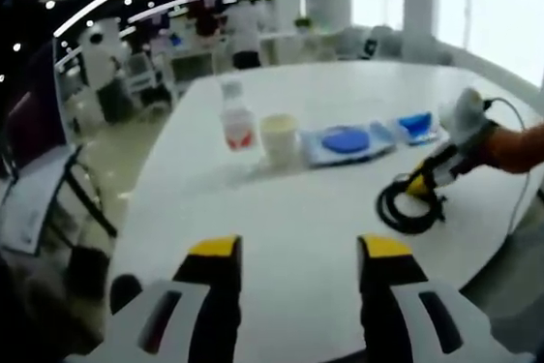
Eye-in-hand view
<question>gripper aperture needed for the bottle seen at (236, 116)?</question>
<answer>~5.0 cm.</answer>
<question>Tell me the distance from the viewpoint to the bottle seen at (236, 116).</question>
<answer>~31.2 cm.</answer>
